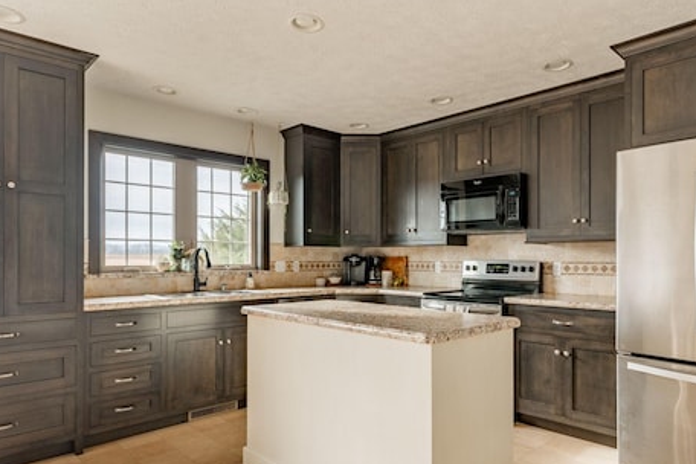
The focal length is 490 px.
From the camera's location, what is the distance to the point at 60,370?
122 inches

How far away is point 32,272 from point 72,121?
36.7 inches

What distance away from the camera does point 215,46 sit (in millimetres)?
3064

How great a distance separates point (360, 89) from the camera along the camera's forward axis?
3.76 m

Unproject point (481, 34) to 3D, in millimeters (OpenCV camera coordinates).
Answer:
(756, -1105, 2797)

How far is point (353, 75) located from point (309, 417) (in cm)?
227

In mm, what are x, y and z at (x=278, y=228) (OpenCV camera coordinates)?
(-673, -30, 4967)

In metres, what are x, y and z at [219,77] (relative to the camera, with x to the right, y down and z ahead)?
(-0.88, -1.06, 3.56)

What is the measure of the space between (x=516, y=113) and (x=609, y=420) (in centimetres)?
236

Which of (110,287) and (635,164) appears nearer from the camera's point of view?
(635,164)

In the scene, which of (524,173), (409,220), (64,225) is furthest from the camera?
(409,220)

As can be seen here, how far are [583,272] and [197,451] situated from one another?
304 centimetres

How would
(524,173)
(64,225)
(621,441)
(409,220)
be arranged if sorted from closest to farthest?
(621,441)
(64,225)
(524,173)
(409,220)

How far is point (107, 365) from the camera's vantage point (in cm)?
331

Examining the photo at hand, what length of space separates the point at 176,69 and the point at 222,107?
0.86 metres

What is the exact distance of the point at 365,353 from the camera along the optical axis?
2138 millimetres

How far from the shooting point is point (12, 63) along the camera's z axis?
3.00 meters

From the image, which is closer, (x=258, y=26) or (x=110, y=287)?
(x=258, y=26)

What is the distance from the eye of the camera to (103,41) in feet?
10.00

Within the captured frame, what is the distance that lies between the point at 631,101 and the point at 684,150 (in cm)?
53

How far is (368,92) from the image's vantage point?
12.5ft

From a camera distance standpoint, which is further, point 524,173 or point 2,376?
point 524,173

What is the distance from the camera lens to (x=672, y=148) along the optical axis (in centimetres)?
243
